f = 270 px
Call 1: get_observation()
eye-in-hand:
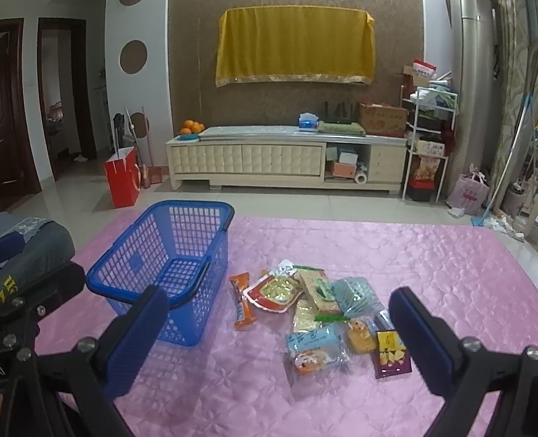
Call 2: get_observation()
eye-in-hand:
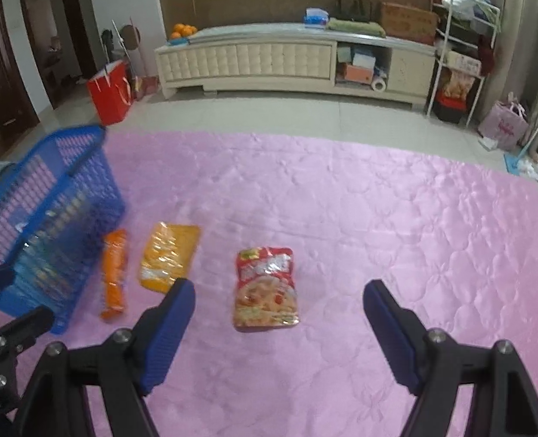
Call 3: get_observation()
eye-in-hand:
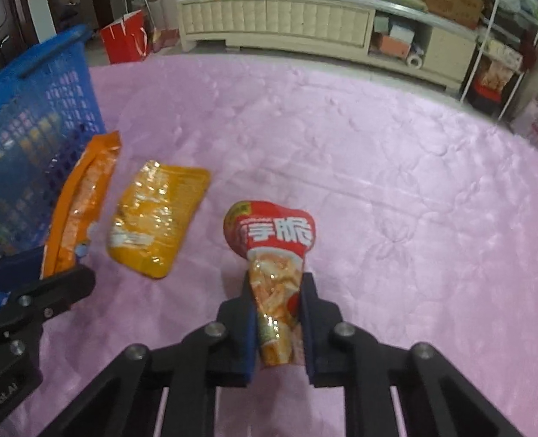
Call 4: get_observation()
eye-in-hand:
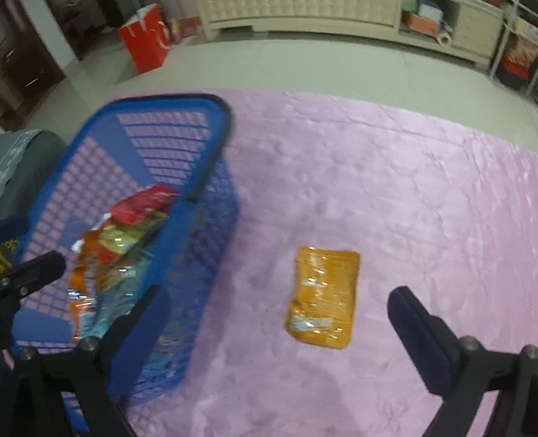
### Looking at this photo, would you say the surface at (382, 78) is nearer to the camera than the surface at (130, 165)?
No

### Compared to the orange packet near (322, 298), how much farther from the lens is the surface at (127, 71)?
117.5 centimeters

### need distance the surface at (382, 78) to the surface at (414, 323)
117.4 centimeters

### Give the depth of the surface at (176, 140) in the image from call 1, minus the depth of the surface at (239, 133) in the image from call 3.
158.8 centimeters

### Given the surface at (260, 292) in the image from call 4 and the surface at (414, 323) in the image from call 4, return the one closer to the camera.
The surface at (414, 323) in the image from call 4

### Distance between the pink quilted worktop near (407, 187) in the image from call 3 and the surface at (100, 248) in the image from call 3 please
24.3 centimeters

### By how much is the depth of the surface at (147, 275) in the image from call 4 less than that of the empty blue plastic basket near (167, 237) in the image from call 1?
40.0 centimeters

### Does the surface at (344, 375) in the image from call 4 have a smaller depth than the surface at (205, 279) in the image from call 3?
No

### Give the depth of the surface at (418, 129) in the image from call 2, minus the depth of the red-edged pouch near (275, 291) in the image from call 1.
71.9 centimeters

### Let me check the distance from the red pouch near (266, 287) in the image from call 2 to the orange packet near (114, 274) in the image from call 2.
16.7 centimeters

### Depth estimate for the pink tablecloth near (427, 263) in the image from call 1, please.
49.8 centimeters

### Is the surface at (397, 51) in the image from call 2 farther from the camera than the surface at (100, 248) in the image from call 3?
Yes

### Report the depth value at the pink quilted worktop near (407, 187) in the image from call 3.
19.2 centimeters

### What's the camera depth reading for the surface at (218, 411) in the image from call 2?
17.9 centimeters

